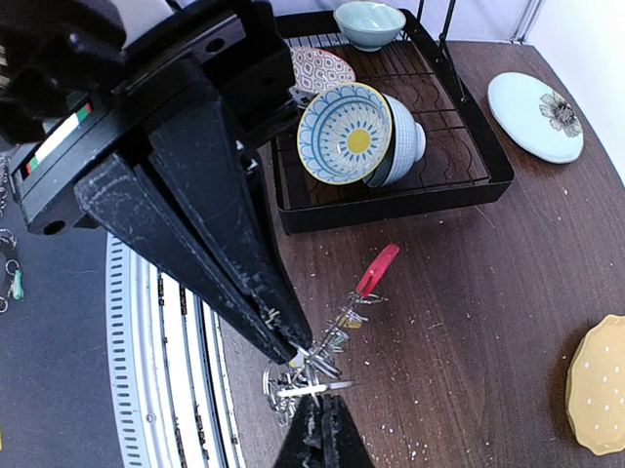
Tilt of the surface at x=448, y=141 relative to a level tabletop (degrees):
3°
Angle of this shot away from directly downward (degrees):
21°
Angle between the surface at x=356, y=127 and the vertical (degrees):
50°
